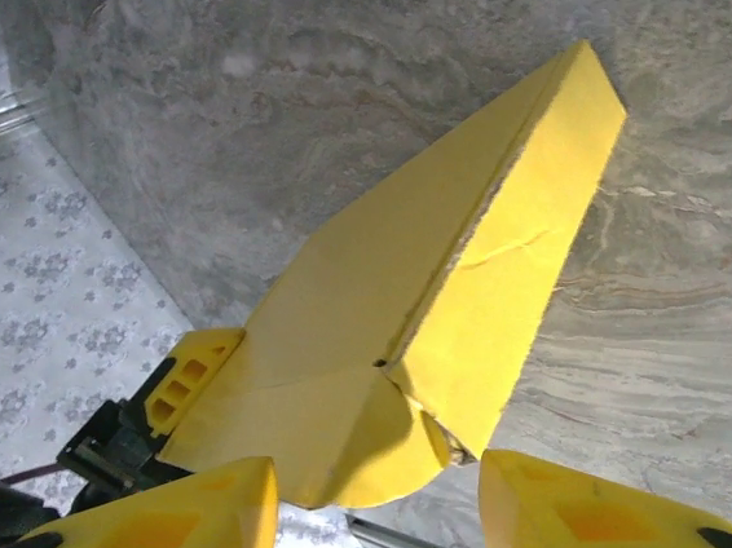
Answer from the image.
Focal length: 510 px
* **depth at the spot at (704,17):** 0.14 m
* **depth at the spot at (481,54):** 0.19 m
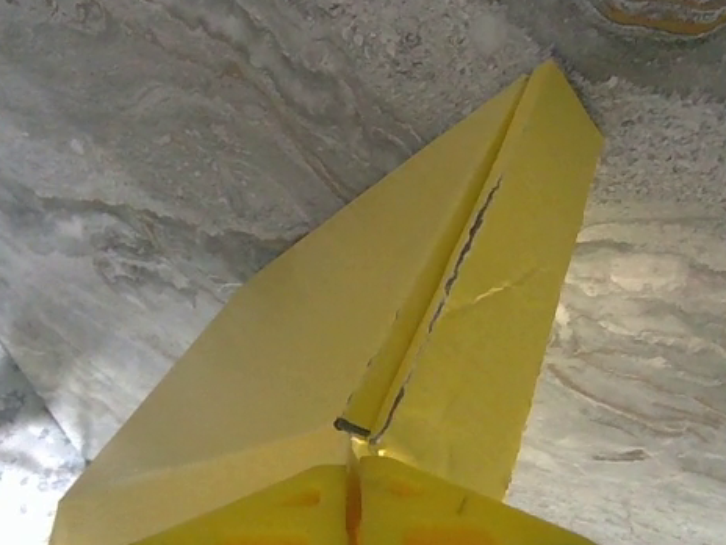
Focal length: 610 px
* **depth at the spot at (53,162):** 0.38 m
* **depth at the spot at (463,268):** 0.13 m
